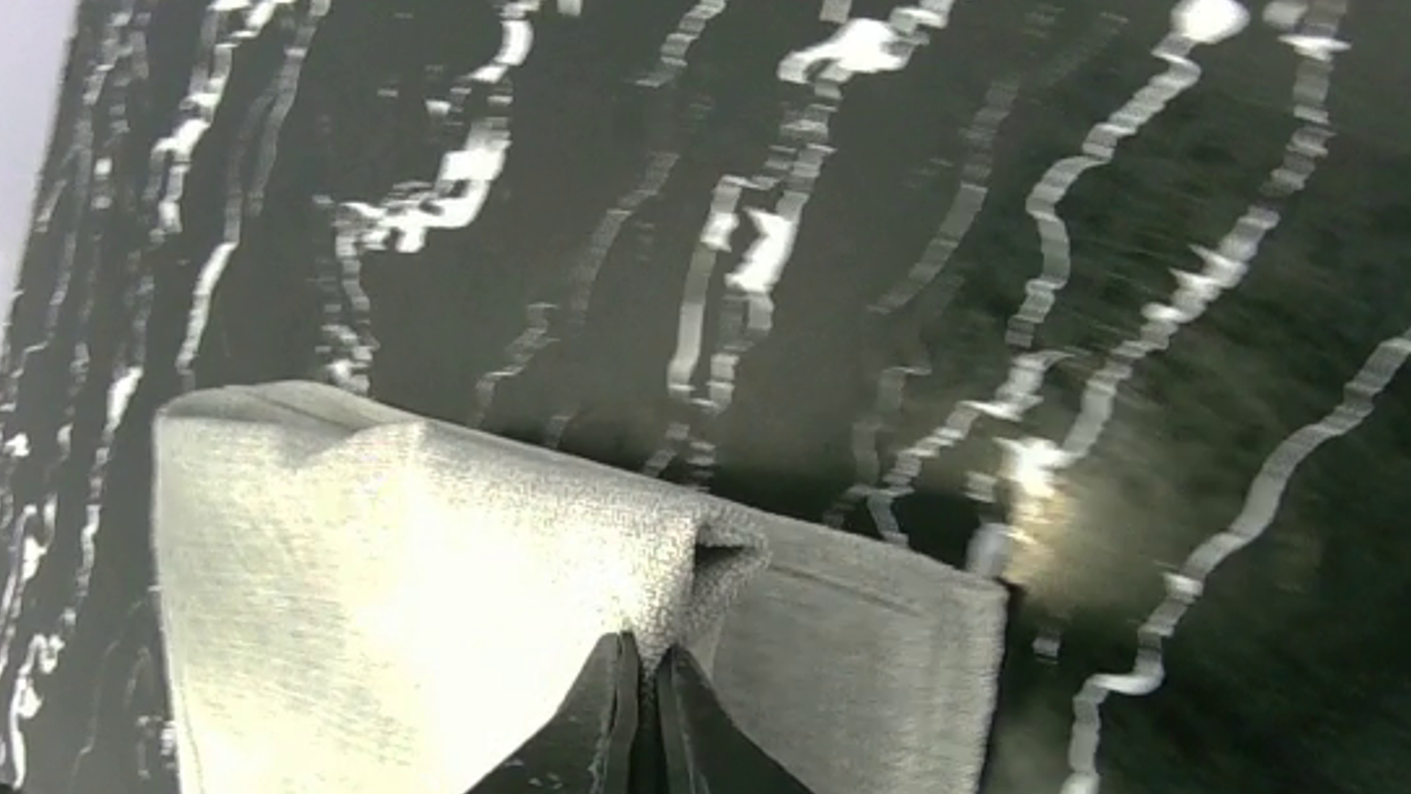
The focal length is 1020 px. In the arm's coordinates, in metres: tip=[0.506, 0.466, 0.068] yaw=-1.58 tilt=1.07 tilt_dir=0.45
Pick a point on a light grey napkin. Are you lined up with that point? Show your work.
Light grey napkin: pixel (391, 587)
Where the gripper would land if it went straight down: (795, 648)
Gap right in the picture ≈ -0.108 m
Gap up in the picture ≈ 0.011 m
Picture right, in the arm's axes = (cos(yaw), sin(yaw)) = (cos(-1.58), sin(-1.58)) = (-0.009, -1.000)
Picture up, in the arm's axes = (-sin(yaw), cos(yaw)) = (1.000, -0.009)
Move = gap right × picture right + gap up × picture up = -0.108 × (-0.009, -1.000) + 0.011 × (1.000, -0.009) = (0.012, 0.108) m
Target = tip + move = (0.506, 0.466) + (0.012, 0.108) = (0.518, 0.574) m
Distance to move = √(0.012² + 0.108²) = 0.109 m
Lined up (within 0.02 m)? 0.109 ≥ 0.02, so no
